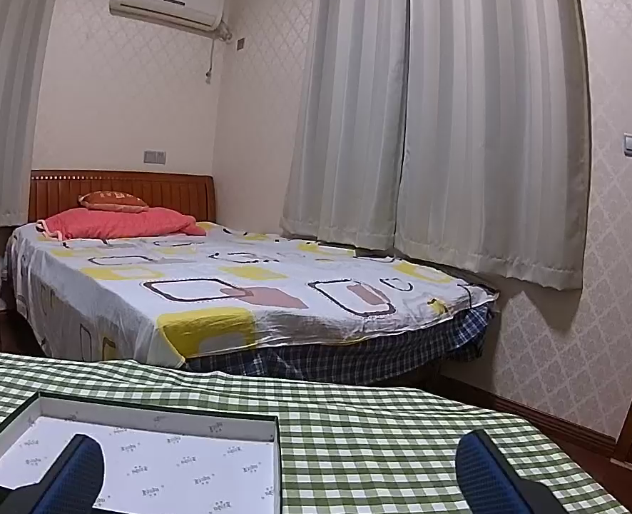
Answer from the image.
Q: How far into the scene is pixel <478, 272>, counting from the camera in m? Round it.
A: about 1.7 metres
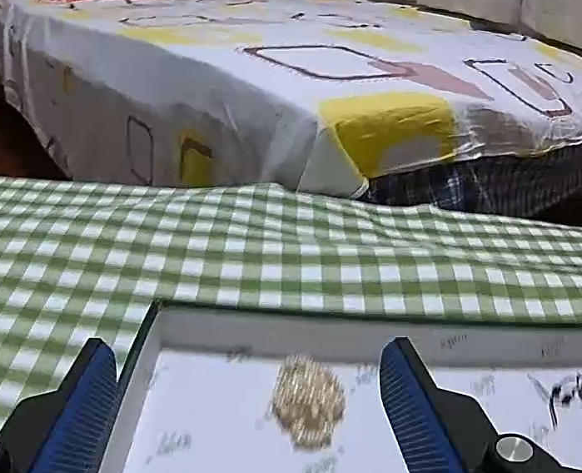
Q: How far into the scene is pixel <221, 29>, counting from the camera in m? Round it.
A: about 1.0 metres
